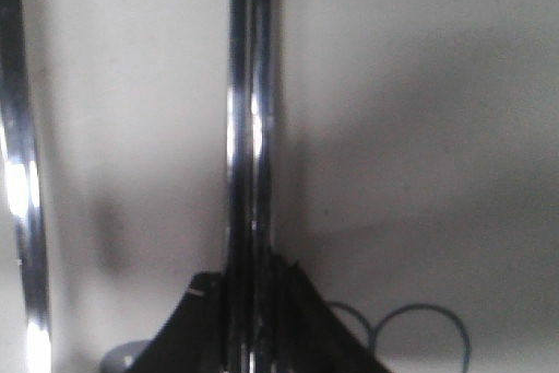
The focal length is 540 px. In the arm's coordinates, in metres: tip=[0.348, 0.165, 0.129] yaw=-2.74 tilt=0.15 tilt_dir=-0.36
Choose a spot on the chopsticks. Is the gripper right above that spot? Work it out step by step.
Chopsticks: pixel (251, 133)
Going straight down, the gripper lands at: (257, 298)
Error right in the picture ~ -0.001 m
Error up in the picture ~ 0.037 m
Picture right, in the arm's axes = (cos(yaw), sin(yaw)) = (cos(-2.74), sin(-2.74)) = (-0.920, -0.391)
Picture up, in the arm's axes = (-sin(yaw), cos(yaw)) = (0.391, -0.920)
Move = error right * picture right + error up * picture up = -0.001 * (-0.920, -0.391) + 0.037 * (0.391, -0.920) = (0.015, -0.034) m
New position = tip + move = (0.348, 0.165) + (0.015, -0.034) = (0.363, 0.131) m
Length of the move = sqrt(0.015**2 + (-0.034)**2) = 0.037 m
Lined up (within 0.02 m)? 0.037 >= 0.02, so no
